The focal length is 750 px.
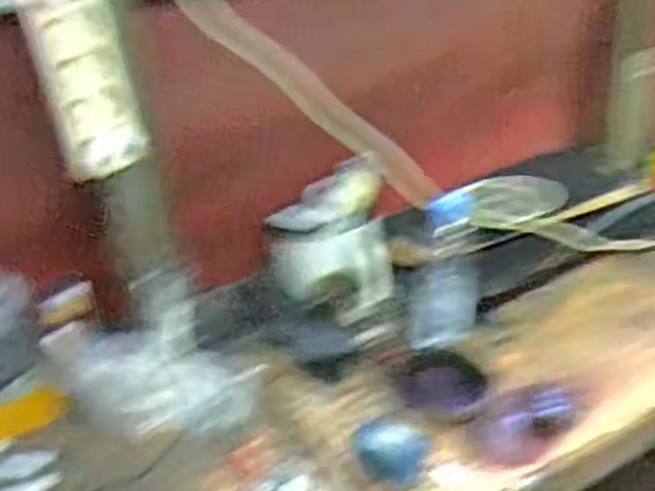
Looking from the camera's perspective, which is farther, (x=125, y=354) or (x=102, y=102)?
(x=125, y=354)

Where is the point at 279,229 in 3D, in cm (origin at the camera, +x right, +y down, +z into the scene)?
(-7.7, -2.7, 122.7)

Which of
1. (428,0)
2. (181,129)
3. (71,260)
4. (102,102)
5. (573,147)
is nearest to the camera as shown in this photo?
(102,102)

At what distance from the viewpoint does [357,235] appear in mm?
1240

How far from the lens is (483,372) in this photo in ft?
3.460

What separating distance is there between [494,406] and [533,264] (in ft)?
1.015

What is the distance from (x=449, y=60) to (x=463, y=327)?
59.1 centimetres

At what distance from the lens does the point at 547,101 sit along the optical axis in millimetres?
1524

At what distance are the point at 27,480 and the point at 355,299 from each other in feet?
1.697

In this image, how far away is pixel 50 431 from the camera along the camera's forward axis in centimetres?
101.2

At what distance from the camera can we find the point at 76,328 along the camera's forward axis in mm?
1039

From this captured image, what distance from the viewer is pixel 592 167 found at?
156.7 centimetres

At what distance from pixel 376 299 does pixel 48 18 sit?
615mm

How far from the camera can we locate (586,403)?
1.025 meters

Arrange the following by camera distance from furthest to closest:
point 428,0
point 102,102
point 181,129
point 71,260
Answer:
point 428,0 → point 181,129 → point 71,260 → point 102,102

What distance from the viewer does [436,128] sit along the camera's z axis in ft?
4.930

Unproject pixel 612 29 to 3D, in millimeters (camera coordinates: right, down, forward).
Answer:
(574, -434, 1484)

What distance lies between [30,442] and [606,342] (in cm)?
82.9

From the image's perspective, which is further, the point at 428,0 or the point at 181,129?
the point at 428,0

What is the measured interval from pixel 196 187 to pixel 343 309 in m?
0.298

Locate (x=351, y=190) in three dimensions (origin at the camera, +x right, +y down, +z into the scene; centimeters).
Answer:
(4.1, -9.3, 125.9)

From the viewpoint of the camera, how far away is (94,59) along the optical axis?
0.854 m

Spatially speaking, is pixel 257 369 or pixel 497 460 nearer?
pixel 497 460
